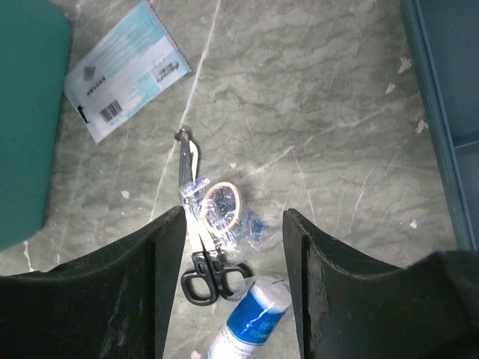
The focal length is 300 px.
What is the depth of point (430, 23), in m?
0.176
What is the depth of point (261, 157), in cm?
21.6
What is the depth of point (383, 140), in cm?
19.6
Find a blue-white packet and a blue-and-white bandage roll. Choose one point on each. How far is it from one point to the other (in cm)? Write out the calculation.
Blue-white packet: pixel (123, 72), depth ≈ 22.2 cm
Blue-and-white bandage roll: pixel (251, 318), depth ≈ 21.2 cm
Gap across the image ≈ 20.6 cm
Depth gap = 22.2 − 21.2 = 1.0 cm
Total distance = √(gap across the image² + depth gap²) = √(20.6² + 1.0²) = 20.6 cm
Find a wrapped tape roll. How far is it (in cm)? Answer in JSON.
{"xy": [223, 203], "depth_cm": 21.2}
